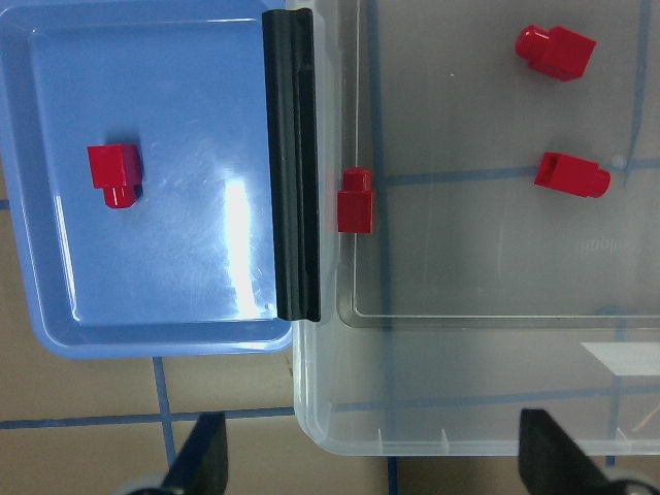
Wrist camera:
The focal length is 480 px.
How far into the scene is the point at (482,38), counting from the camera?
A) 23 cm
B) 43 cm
B)
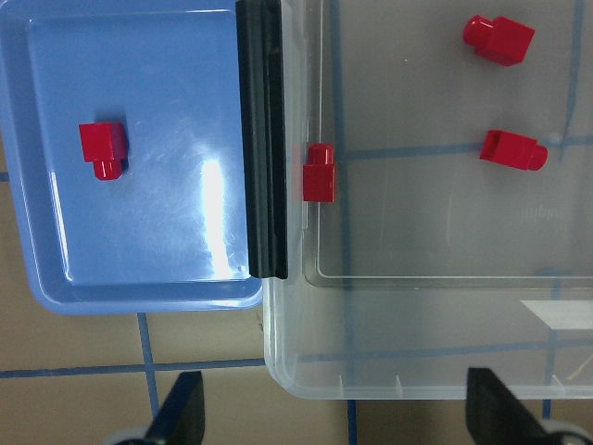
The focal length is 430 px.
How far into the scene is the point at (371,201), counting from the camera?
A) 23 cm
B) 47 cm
B)
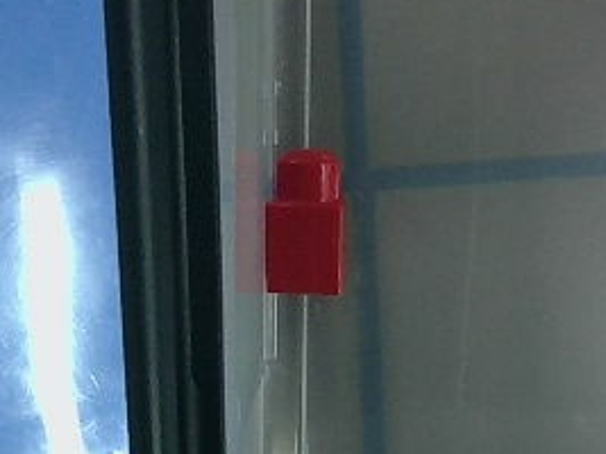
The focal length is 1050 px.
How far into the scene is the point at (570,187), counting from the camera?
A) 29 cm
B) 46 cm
B)
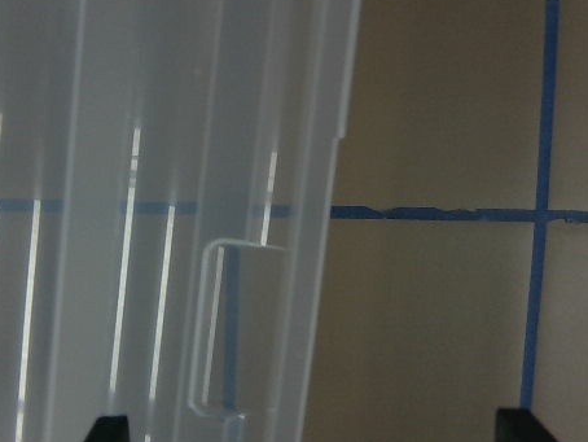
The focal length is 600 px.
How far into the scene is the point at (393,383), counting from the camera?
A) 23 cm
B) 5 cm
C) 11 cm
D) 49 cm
D)
